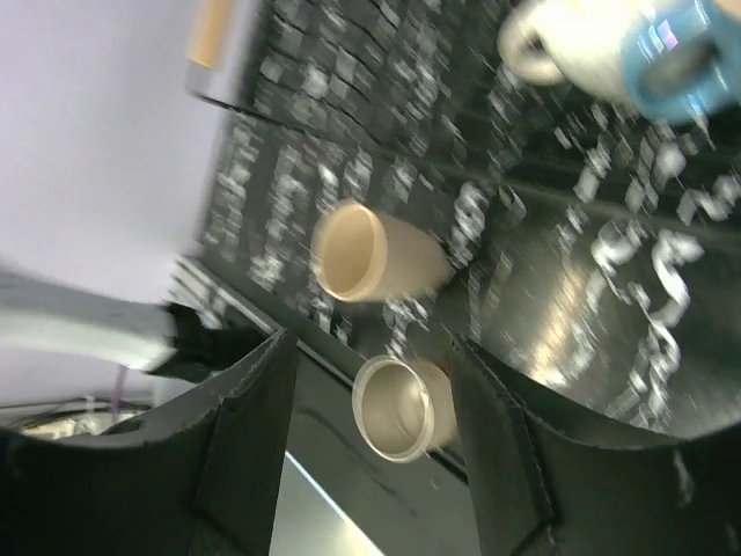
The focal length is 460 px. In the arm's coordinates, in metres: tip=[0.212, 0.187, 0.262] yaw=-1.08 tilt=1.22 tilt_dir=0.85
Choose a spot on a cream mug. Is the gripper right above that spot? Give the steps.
Cream mug: pixel (580, 34)
Going straight down, the gripper lands at: (613, 358)
Error right in the image ~ 0.036 m (as if seen from straight overhead; perspective puts the point's pixel left of the landing spot)
Error up in the image ~ 0.178 m
Image right, in the arm's axes = (cos(yaw), sin(yaw)) = (cos(-1.08), sin(-1.08)) = (0.471, -0.882)
Image up, in the arm's axes = (-sin(yaw), cos(yaw)) = (0.882, 0.471)
Move = error right * image right + error up * image up = 0.036 * (0.471, -0.882) + 0.178 * (0.882, 0.471) = (0.174, 0.052) m
Target = tip + move = (0.212, 0.187) + (0.174, 0.052) = (0.386, 0.239) m
Length of the move = sqrt(0.174**2 + 0.052**2) = 0.182 m
Lined up (within 0.02 m)? 0.182 >= 0.02, so no
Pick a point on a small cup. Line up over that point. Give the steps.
Small cup: pixel (402, 400)
Going straight down, the gripper lands at: (613, 358)
Error right in the image ~ -0.170 m
Error up in the image ~ -0.032 m
Image right, in the arm's axes = (cos(yaw), sin(yaw)) = (cos(-1.08), sin(-1.08)) = (0.471, -0.882)
Image up, in the arm's axes = (-sin(yaw), cos(yaw)) = (0.882, 0.471)
Move = error right * image right + error up * image up = -0.170 * (0.471, -0.882) + (-0.032) * (0.882, 0.471) = (-0.108, 0.135) m
Target = tip + move = (0.212, 0.187) + (-0.108, 0.135) = (0.104, 0.322) m
Length of the move = sqrt((-0.108)**2 + 0.135**2) = 0.173 m
Lined up before moving (within 0.02 m)? 0.173 >= 0.02, so no
